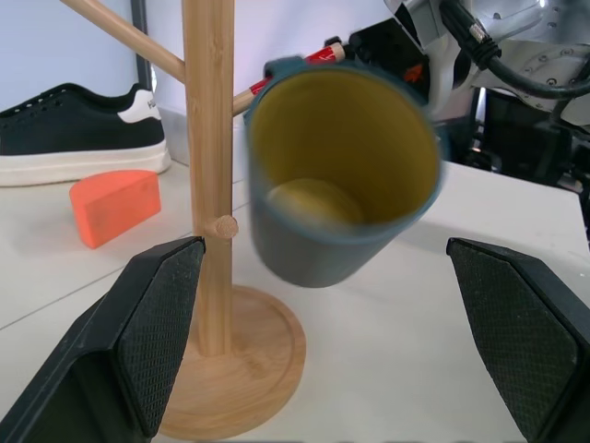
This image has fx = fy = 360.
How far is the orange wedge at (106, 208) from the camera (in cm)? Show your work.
Actual size ≈ 9.3 cm
Edge pixels: (75, 217), (159, 194)
Size in the image = sqrt((159 - 75)^2 + (217 - 194)^2) = 87 px
Depth = focal length * actual size / size in the image = 360 * 9.3 / 87 = 38.5 cm
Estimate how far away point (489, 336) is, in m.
0.080
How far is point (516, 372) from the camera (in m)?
0.070
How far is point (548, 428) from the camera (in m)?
0.062
